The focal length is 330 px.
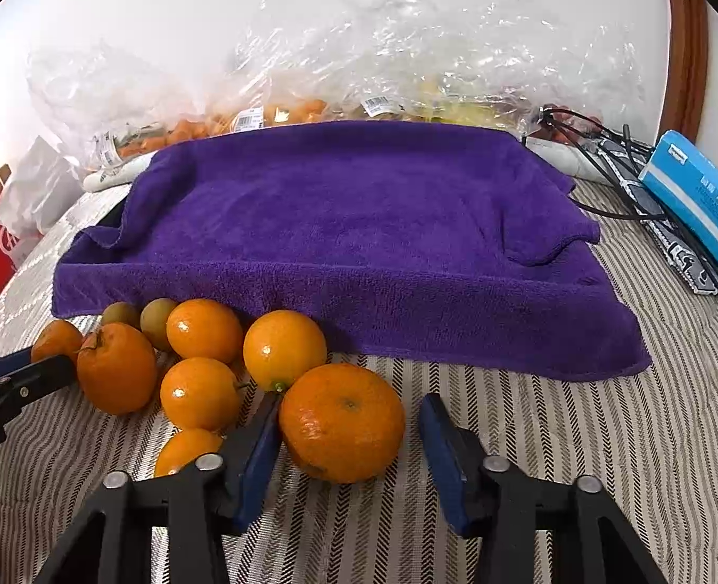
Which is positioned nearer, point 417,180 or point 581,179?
point 417,180

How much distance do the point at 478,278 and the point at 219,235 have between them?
0.175m

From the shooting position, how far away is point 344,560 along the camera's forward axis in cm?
8.3

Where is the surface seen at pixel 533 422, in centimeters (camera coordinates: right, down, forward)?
(7.2, 5.2, 11.3)

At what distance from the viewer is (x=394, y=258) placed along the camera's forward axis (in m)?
0.180

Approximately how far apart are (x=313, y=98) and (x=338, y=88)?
0.034 metres

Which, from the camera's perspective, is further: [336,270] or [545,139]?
[545,139]

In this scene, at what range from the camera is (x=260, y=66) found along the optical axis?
12.99 inches

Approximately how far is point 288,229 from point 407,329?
0.380 ft

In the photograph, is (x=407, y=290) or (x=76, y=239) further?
(x=76, y=239)

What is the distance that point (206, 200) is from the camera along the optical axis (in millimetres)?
256

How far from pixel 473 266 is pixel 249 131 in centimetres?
25.1

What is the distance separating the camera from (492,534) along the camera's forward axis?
4.7 centimetres

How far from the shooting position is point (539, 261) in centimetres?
15.8

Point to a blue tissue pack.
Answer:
[709, 210]

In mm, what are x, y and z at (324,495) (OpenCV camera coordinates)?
(-12, 72, 101)

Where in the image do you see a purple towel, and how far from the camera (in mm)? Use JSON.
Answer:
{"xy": [347, 231], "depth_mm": 202}

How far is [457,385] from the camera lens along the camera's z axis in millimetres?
130

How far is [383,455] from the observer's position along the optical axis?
0.092m
